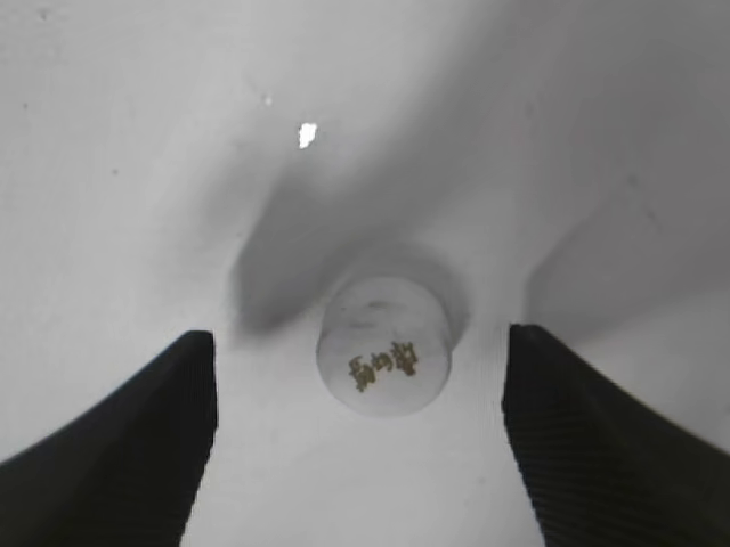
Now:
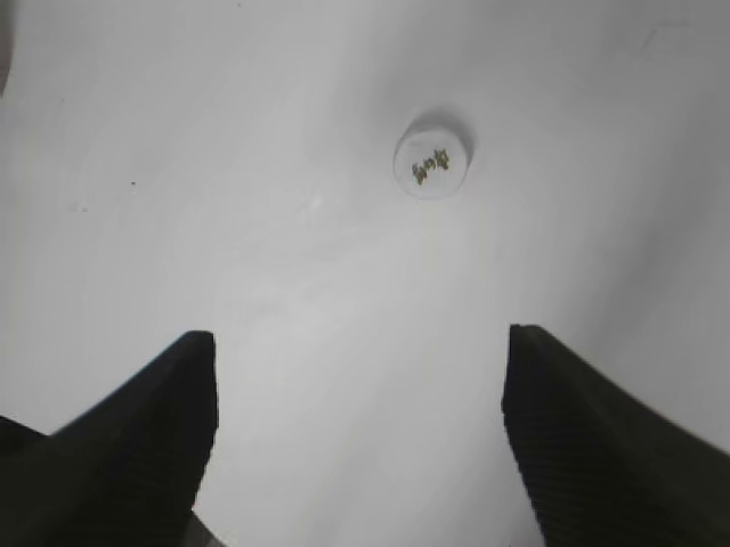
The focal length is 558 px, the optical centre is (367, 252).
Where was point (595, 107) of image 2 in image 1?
[691, 293]
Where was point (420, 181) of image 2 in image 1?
[362, 387]
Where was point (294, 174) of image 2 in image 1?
[145, 319]
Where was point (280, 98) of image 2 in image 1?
[119, 193]
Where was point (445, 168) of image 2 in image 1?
[410, 372]
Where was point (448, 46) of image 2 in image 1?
[440, 150]
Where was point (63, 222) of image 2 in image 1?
out of view
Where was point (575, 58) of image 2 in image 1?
[673, 207]
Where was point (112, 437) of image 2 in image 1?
on the gripper
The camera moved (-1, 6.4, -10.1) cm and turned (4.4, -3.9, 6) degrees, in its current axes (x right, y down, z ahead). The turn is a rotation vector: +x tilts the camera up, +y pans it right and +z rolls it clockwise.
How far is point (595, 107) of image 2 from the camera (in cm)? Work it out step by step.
Match in image 1: (691, 293)
Lens distortion: small
With the camera's turn undone = (691, 293) rotated by (-4.4, 3.9, -6) degrees = (751, 301)
Disparity in y = 301 - 107 = 194 px
Pixels from centre = 301 - 252 = 49 px
Depth = (focal length · move down - pixels from centre · move ahead) / disparity = (558 · 6.4 - 49 · (-10.1)) / 194 = (3571.2 - (-494.9)) / 194 = 4066.1 / 194 = 21.0 cm
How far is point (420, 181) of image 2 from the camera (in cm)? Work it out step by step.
Match in image 1: (362, 387)
Lens distortion: small
With the camera's turn undone = (362, 387) rotated by (-4.4, 3.9, -6) degrees = (417, 431)
Disparity in y = 431 - 181 = 250 px
Pixels from centre = 431 - 252 = 179 px
Depth = (focal length · move down - pixels from centre · move ahead) / disparity = (558 · 6.4 - 179 · (-10.1)) / 250 = (3571.2 - (-1807.9)) / 250 = 5379.1 / 250 = 21.5 cm
